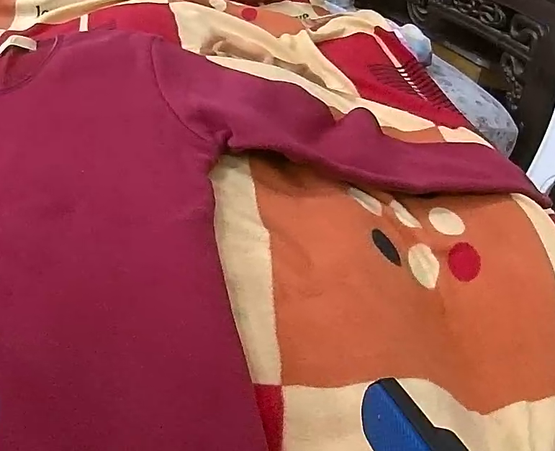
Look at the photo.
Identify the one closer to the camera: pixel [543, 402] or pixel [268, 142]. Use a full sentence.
Weighing pixel [543, 402] against pixel [268, 142] for camera distance, the nearer is pixel [543, 402].
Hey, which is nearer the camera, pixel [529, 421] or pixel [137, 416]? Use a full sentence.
Looking at pixel [529, 421] and pixel [137, 416], what sits nearer the lens is pixel [137, 416].
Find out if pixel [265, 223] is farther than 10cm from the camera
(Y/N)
Y
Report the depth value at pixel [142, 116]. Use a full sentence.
Pixel [142, 116] has a depth from the camera of 33.1cm.
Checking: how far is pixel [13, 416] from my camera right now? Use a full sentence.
The z-distance from the camera to pixel [13, 416] is 15.1cm.
